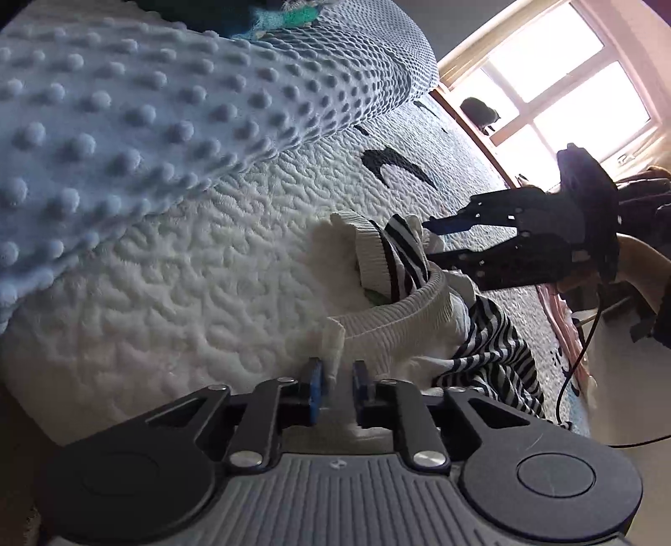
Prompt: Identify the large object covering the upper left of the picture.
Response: It is a light blue blanket with raised dots.

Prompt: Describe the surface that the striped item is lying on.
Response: It is lying on a bed with a white quilted cover.

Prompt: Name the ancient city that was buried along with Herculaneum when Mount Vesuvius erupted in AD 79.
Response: Pompeii

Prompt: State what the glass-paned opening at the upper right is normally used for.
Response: Letting in daylight and air

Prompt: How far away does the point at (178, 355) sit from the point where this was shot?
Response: 137 millimeters

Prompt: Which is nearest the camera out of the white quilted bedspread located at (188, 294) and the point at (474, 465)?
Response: the point at (474, 465)

